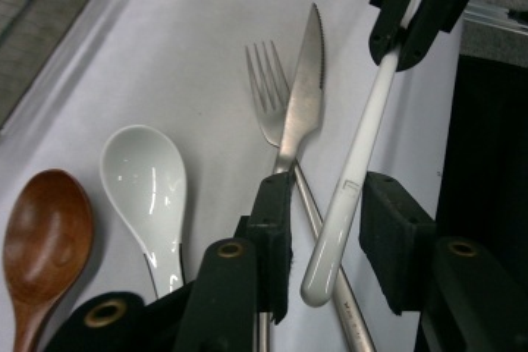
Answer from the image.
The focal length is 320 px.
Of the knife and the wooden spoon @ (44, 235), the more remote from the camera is the knife.
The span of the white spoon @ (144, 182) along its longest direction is 7.1 cm.
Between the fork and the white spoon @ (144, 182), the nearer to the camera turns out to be the white spoon.
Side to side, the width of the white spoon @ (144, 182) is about 3.5 cm.
